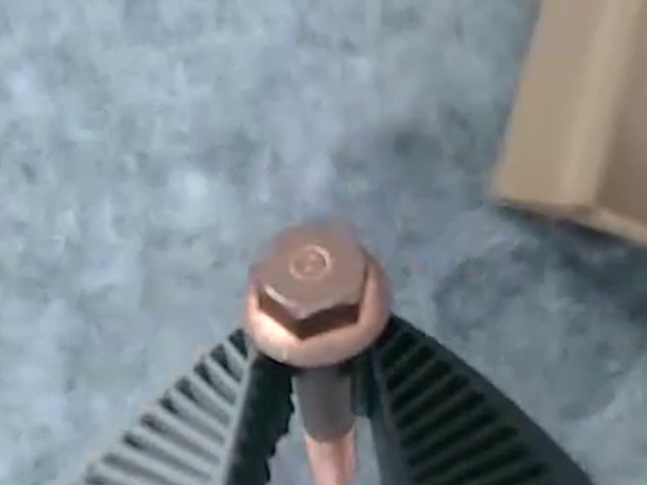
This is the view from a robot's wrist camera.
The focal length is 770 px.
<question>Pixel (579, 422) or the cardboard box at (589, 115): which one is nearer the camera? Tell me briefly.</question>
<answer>The nearer one is the cardboard box at (589, 115).</answer>
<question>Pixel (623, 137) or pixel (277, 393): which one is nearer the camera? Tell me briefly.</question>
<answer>The nearer one is pixel (277, 393).</answer>
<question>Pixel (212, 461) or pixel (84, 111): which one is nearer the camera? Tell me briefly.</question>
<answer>The nearer one is pixel (212, 461).</answer>
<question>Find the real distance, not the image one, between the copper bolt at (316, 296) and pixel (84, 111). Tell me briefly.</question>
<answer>Estimated: 0.07 m.</answer>
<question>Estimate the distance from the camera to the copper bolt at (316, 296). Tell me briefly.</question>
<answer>Roughly 0.10 m from the viewpoint.</answer>
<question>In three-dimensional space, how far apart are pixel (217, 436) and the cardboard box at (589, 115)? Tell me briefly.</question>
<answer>My estimate is 0.07 m.</answer>
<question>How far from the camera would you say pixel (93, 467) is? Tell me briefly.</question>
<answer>Approximately 0.09 m.</answer>
